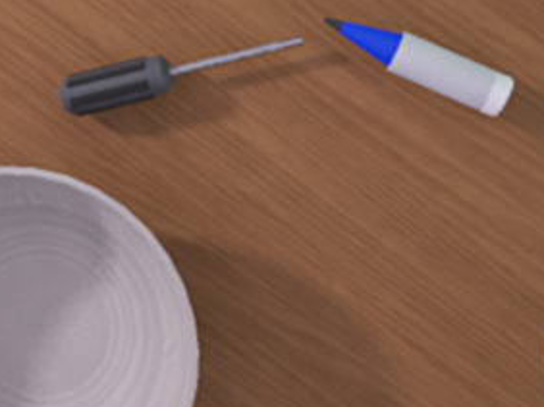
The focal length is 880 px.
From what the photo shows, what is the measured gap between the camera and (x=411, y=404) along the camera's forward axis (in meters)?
0.433

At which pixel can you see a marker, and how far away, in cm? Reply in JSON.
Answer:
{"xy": [431, 66], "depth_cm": 39.6}

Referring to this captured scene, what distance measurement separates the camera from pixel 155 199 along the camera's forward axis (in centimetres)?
42.6

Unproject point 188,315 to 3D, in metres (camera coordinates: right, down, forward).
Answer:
(-0.036, 0.048, 0.382)

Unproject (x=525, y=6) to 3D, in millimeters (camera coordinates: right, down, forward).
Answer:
(116, -90, 410)

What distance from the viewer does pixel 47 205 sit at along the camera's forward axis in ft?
1.339

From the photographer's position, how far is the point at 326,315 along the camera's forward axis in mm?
429

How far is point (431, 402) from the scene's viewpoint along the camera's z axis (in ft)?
1.419

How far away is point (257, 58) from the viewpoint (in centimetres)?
41.6

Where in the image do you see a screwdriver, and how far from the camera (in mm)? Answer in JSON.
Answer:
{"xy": [141, 80], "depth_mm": 400}

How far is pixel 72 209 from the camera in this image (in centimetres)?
40.6

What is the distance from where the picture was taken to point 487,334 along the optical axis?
0.428m

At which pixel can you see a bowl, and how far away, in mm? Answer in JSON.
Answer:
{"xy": [24, 344], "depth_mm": 432}
